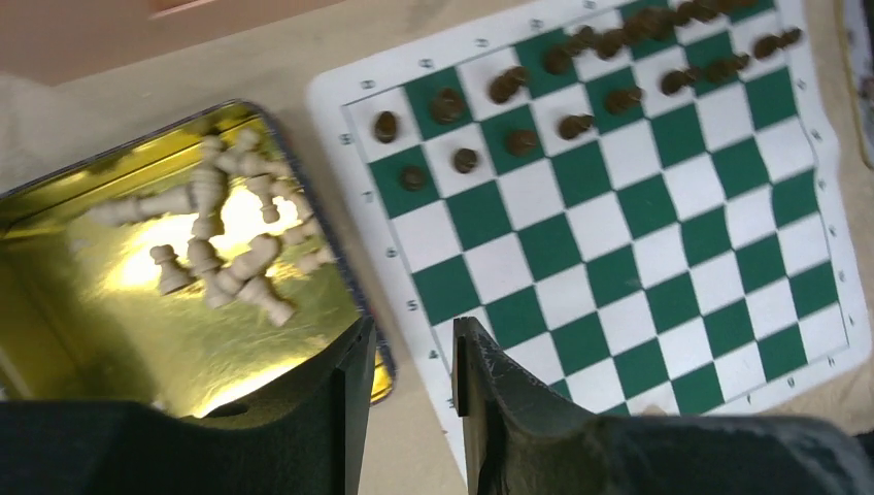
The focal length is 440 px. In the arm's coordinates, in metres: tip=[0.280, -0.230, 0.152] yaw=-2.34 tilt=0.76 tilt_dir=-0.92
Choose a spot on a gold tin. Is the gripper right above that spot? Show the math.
Gold tin: at (101, 339)
Where the gripper would land: (399, 272)
Error right in the picture ≈ -0.177 m
Error up in the picture ≈ -0.037 m
Picture right, in the arm's axes = (cos(yaw), sin(yaw)) = (cos(-2.34), sin(-2.34)) = (-0.696, -0.718)
Picture up, in the arm's axes = (-sin(yaw), cos(yaw)) = (0.718, -0.696)
Move = error right · picture right + error up · picture up = -0.177 · (-0.696, -0.718) + (-0.037) · (0.718, -0.696) = (0.097, 0.153) m
Goal = tip + move = (0.280, -0.230) + (0.097, 0.153) = (0.377, -0.077) m
Length of the move = √(0.097² + 0.153²) = 0.181 m
Lined up (within 0.02 m)? 0.181 ≥ 0.02, so no
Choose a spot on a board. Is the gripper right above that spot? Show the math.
Board: at (638, 248)
Where the gripper would land: (399, 272)
Error right in the picture ≈ 0.163 m
Error up in the picture ≈ 0.014 m
Picture right, in the arm's axes = (cos(yaw), sin(yaw)) = (cos(-2.34), sin(-2.34)) = (-0.696, -0.718)
Picture up, in the arm's axes = (-sin(yaw), cos(yaw)) = (0.718, -0.696)
Move = error right · picture right + error up · picture up = 0.163 · (-0.696, -0.718) + 0.014 · (0.718, -0.696) = (-0.103, -0.127) m
Goal = tip + move = (0.280, -0.230) + (-0.103, -0.127) = (0.177, -0.357) m
Length of the move = √((-0.103)² + (-0.127)²) = 0.164 m
Lined up (within 0.02 m)? 0.164 ≥ 0.02, so no
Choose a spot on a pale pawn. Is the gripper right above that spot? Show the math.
Pale pawn: at (174, 281)
Where the gripper would land: (399, 272)
Error right in the picture ≈ -0.128 m
Error up in the picture ≈ -0.001 m
Picture right, in the arm's axes = (cos(yaw), sin(yaw)) = (cos(-2.34), sin(-2.34)) = (-0.696, -0.718)
Picture up, in the arm's axes = (-sin(yaw), cos(yaw)) = (0.718, -0.696)
Move = error right · picture right + error up · picture up = -0.128 · (-0.696, -0.718) + (-0.001) · (0.718, -0.696) = (0.088, 0.093) m
Goal = tip + move = (0.280, -0.230) + (0.088, 0.093) = (0.368, -0.137) m
Length of the move = √(0.088² + 0.093²) = 0.128 m
Lined up (within 0.02 m)? 0.128 ≥ 0.02, so no
